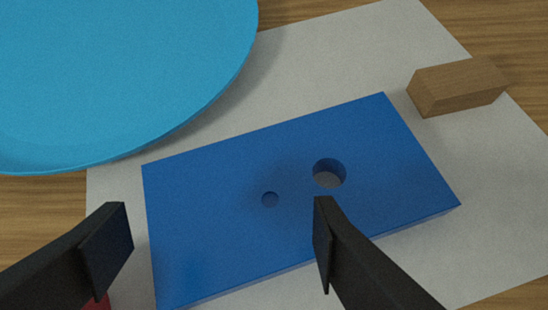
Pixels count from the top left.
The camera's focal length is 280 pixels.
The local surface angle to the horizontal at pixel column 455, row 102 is 90°.
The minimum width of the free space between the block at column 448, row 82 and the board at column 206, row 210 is 25 millimetres.
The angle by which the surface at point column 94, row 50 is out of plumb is 90°.
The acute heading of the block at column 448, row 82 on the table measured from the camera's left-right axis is 13°.
